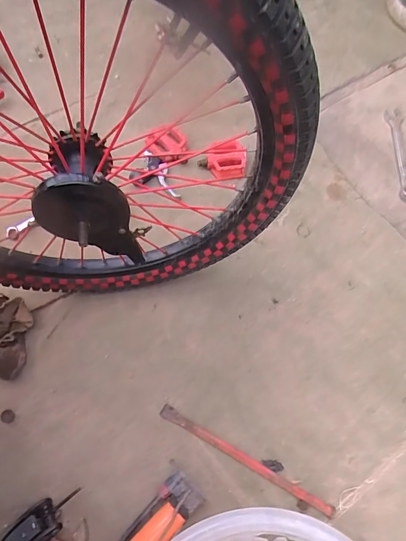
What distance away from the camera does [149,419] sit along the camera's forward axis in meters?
0.528

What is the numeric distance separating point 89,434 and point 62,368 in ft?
0.359

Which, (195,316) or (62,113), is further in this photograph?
(62,113)

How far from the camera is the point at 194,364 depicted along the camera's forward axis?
566 mm

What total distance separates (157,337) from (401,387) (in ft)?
1.307

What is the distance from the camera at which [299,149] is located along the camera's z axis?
0.379 metres

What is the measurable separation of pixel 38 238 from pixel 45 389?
0.278 m

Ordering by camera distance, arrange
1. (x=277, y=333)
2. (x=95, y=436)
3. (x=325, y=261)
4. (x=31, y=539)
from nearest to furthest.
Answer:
(x=31, y=539) < (x=95, y=436) < (x=277, y=333) < (x=325, y=261)

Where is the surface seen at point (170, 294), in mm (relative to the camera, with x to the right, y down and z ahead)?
(-55, 43, 625)

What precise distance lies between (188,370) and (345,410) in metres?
0.249

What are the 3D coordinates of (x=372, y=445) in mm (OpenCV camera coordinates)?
(255, 264, 530)

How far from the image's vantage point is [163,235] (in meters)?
0.662

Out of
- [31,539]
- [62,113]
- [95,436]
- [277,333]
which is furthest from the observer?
[62,113]

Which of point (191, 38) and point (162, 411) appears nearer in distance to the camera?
point (191, 38)

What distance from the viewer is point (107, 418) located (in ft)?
1.726

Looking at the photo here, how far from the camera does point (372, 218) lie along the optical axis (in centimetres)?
70.5

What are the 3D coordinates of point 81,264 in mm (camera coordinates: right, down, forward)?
(-191, -8, 576)

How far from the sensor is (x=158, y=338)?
1.914ft

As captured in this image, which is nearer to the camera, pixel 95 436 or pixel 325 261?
pixel 95 436

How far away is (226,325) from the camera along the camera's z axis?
0.597 meters

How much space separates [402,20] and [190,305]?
83.7cm

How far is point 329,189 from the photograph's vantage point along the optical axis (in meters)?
0.723

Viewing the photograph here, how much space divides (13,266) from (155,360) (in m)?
0.250
